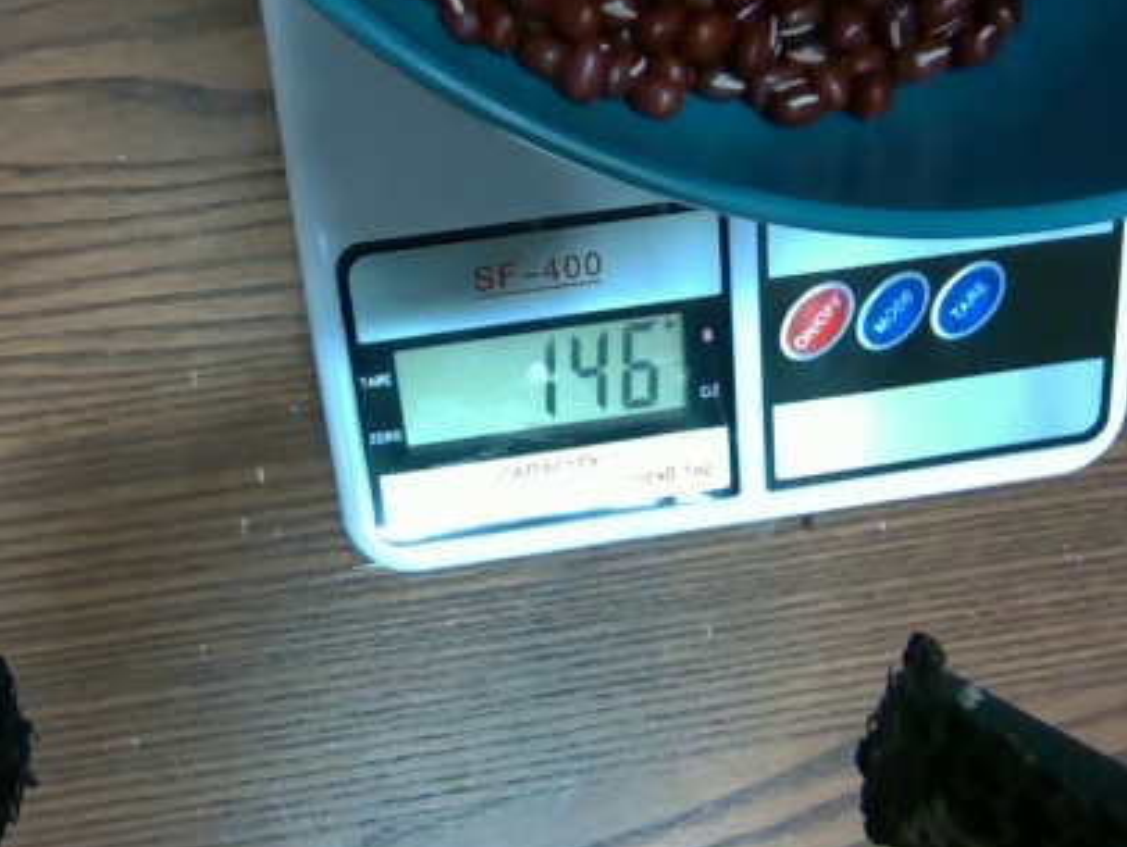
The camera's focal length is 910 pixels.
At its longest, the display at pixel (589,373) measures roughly 5.2 centimeters.
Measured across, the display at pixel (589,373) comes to 1.8 centimeters.
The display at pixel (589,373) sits 16.3 centimeters from the camera.
